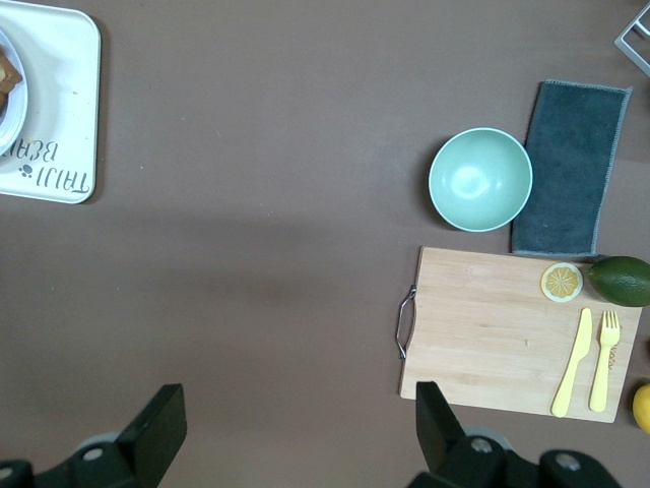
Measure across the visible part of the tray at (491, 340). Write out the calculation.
True span ≈ 32.4 cm
Edges: (414, 321), (631, 348)
Span in pixels = √((631 - 414)² + (348 - 321)²) = 219 px
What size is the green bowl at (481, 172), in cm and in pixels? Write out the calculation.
True span ≈ 13.4 cm
Edges: (480, 128), (480, 231)
Span in pixels = 231 - 128 = 103 px
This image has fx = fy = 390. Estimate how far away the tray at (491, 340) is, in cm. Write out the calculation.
Distance = focal length × true span / span in pixels = 390 × 32.4 / 219 = 57.7 cm
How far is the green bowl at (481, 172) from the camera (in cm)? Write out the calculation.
Distance = focal length × true span / span in pixels = 390 × 13.4 / 103 = 50.7 cm
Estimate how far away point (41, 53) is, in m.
0.555
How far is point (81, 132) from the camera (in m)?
0.568
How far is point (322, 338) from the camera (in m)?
0.604
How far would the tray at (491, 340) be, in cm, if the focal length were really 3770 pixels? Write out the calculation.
Distance = focal length × true span / span in pixels = 3770 × 32.4 / 219 = 557.8 cm
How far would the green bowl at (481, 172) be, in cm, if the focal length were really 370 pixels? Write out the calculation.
Distance = focal length × true span / span in pixels = 370 × 13.4 / 103 = 48.1 cm
